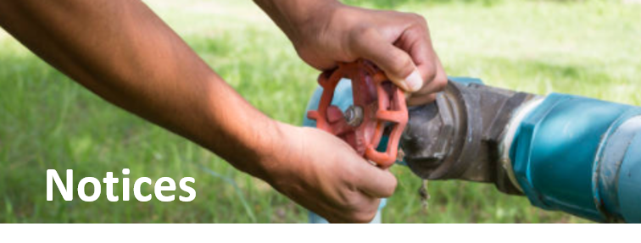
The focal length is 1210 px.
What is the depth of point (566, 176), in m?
1.05
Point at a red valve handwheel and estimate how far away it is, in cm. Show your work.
Pixel: (371, 107)
Edge pixels: (337, 69), (395, 161)
Size in pixels = sqrt((395 - 337)^2 + (161 - 69)^2) = 109 px
Physical size ≈ 9.5 cm
Distance = focal length * physical size / size in pixels = 1210 * 9.5 / 109 = 105.5 cm
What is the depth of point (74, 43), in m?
0.87
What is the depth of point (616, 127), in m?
1.03
